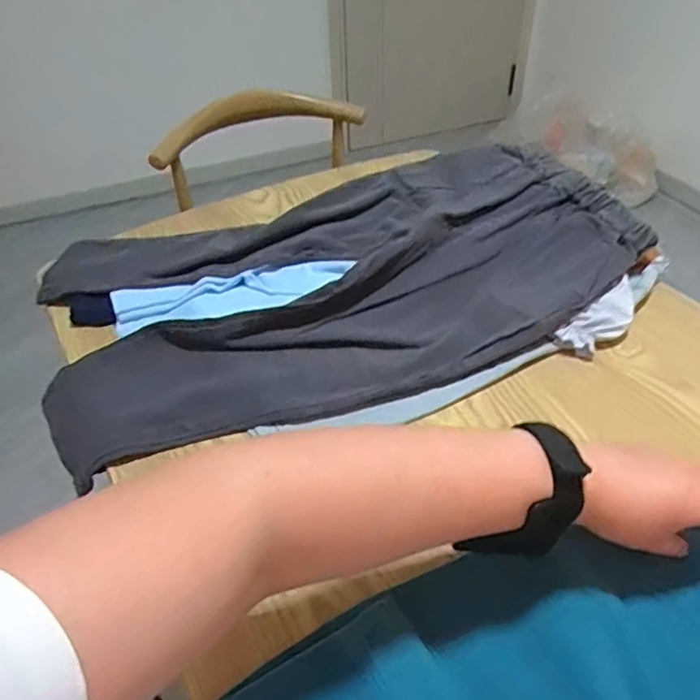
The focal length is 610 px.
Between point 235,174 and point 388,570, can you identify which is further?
point 235,174

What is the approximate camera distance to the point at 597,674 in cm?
36.1

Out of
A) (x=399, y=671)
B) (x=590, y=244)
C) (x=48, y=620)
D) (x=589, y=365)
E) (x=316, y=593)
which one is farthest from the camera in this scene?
(x=590, y=244)

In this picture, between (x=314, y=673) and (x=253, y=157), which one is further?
(x=253, y=157)

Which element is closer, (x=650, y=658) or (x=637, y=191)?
(x=650, y=658)

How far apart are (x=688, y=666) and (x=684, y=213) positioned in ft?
7.581

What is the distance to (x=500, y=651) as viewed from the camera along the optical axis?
367 mm

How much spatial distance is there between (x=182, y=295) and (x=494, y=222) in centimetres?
35.7

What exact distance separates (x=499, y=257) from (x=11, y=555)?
56.2 centimetres

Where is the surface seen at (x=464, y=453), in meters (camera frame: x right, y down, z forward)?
(0.062, 0.055, 0.324)

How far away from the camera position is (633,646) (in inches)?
14.62

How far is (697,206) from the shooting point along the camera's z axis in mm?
2287

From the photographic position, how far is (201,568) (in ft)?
0.794

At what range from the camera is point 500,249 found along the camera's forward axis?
668mm

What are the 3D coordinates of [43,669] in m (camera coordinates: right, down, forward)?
(-0.093, 0.097, 0.183)

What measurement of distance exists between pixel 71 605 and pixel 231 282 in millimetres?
483

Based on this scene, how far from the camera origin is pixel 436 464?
31.1 cm

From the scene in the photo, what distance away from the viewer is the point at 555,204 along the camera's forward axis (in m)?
0.684

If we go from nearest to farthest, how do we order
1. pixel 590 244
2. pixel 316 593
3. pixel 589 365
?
pixel 316 593, pixel 589 365, pixel 590 244

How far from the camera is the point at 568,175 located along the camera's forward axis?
0.702 metres

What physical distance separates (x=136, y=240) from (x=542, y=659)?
0.636 m

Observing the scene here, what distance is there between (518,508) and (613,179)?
2.236 metres

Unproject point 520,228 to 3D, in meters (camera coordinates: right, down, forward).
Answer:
(0.192, -0.136, 0.679)
